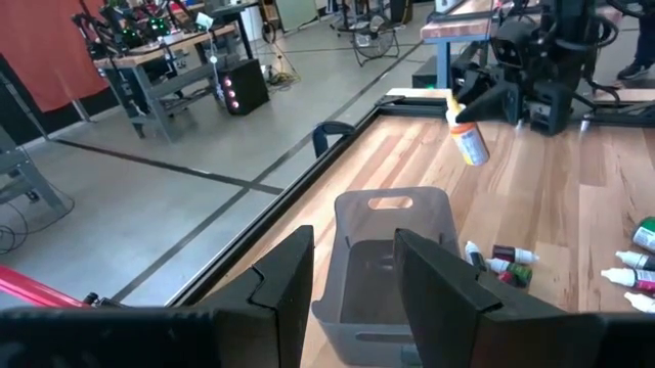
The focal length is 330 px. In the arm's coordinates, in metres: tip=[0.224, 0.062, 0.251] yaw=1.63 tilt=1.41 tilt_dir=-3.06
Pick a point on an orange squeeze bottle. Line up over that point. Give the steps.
Orange squeeze bottle: pixel (470, 142)
Where the gripper would land: below the image
Error right in the image ≈ 0.159 m
Error up in the image ≈ 0.322 m
Image right, in the arm's axes = (cos(yaw), sin(yaw)) = (cos(1.63), sin(1.63)) = (-0.059, 0.998)
Image up, in the arm's axes = (-sin(yaw), cos(yaw)) = (-0.998, -0.059)
Move = error right · image right + error up · image up = 0.159 · (-0.059, 0.998) + 0.322 · (-0.998, -0.059) = (-0.331, 0.140) m
Goal = tip + move = (0.224, 0.062) + (-0.331, 0.140) = (-0.107, 0.202) m
Length of the move = √((-0.331)² + 0.140²) = 0.359 m
Lined up before the move (within 0.02 m)? 0.359 ≥ 0.02, so no
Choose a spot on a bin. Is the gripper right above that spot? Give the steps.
Bin: pixel (370, 278)
Where the gripper would land: below the image
Error right in the image ≈ 0.007 m
Error up in the image ≈ 0.218 m
Image right, in the arm's axes = (cos(yaw), sin(yaw)) = (cos(1.63), sin(1.63)) = (-0.059, 0.998)
Image up, in the arm's axes = (-sin(yaw), cos(yaw)) = (-0.998, -0.059)
Move = error right · image right + error up · image up = 0.007 · (-0.059, 0.998) + 0.218 · (-0.998, -0.059) = (-0.218, -0.006) m
Goal = tip + move = (0.224, 0.062) + (-0.218, -0.006) = (0.006, 0.056) m
Length of the move = √((-0.218)² + (-0.006)²) = 0.218 m
Lined up (within 0.02 m)? 0.218 ≥ 0.02, so no
